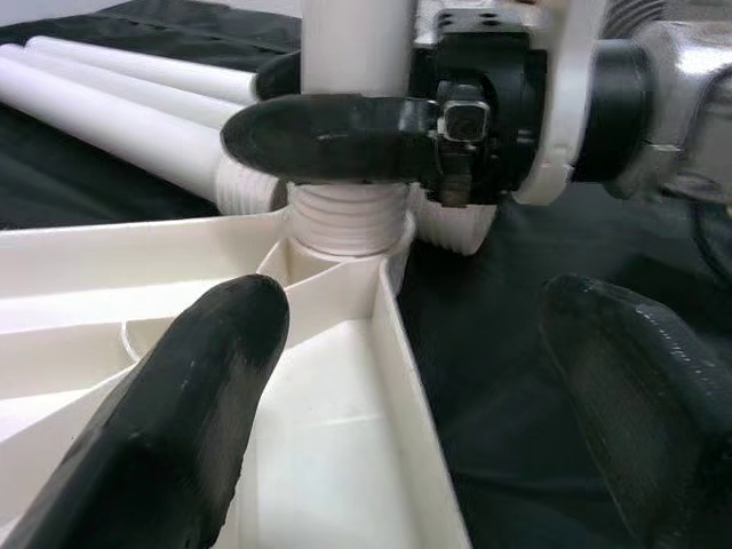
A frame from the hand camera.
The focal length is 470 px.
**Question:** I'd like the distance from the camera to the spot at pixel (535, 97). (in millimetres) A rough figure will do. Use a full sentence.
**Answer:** The z-distance from the camera to the spot at pixel (535, 97) is 138 millimetres.

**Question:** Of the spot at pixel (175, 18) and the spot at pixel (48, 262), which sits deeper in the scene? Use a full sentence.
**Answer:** Of the spot at pixel (175, 18) and the spot at pixel (48, 262), the more remote from the camera is the spot at pixel (175, 18).

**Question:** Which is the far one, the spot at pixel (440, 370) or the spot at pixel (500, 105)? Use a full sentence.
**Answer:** Between the spot at pixel (440, 370) and the spot at pixel (500, 105), the more distant from the lens is the spot at pixel (440, 370).

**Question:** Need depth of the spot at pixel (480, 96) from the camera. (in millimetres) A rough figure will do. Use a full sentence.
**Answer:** The distance from the camera to the spot at pixel (480, 96) comes out to 138 millimetres.

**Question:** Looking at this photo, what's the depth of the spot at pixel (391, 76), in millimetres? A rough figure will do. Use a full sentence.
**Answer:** From the viewpoint of this photo, the spot at pixel (391, 76) is 142 millimetres away.

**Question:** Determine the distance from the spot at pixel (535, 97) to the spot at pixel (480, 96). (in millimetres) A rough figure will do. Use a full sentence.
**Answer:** The direct distance between the spot at pixel (535, 97) and the spot at pixel (480, 96) works out to 17 millimetres.

